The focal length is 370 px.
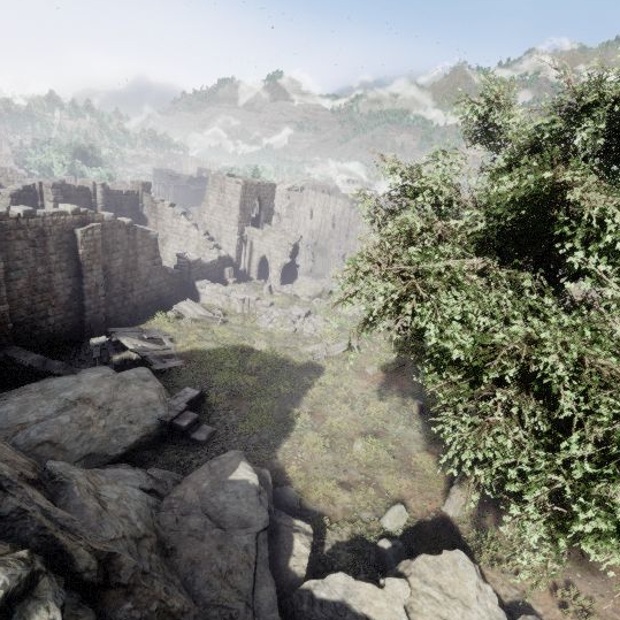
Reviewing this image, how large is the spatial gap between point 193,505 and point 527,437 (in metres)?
8.62

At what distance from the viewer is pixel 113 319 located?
2429 centimetres

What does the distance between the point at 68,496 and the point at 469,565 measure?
9082 mm

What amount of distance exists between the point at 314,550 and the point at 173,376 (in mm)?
11792

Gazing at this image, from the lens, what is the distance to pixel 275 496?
39.6 ft

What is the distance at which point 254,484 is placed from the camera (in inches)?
436

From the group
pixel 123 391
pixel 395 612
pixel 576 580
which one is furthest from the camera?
pixel 123 391

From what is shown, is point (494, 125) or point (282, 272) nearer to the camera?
point (494, 125)

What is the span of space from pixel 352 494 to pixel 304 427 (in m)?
3.96

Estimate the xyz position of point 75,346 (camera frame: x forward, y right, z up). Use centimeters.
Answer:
(2081, -1273, -203)

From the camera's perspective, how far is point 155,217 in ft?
118

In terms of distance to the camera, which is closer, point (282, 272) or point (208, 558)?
point (208, 558)

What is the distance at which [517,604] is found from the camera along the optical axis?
9.60 meters

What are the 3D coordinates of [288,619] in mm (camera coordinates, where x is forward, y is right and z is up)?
(7919, -456, -6694)

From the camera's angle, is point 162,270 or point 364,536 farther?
point 162,270

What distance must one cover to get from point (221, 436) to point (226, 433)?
28cm

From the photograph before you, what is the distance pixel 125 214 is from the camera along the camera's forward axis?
34.9 m

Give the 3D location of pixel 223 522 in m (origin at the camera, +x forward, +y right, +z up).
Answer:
(9.68, -2.23, -5.56)

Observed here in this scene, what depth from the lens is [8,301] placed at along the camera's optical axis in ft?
59.7

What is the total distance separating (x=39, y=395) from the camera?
14.5 metres

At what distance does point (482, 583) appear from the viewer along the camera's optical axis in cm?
799

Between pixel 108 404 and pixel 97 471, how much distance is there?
3.27 meters

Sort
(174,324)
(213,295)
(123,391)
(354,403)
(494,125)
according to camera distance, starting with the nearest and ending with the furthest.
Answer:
(494,125) < (123,391) < (354,403) < (174,324) < (213,295)
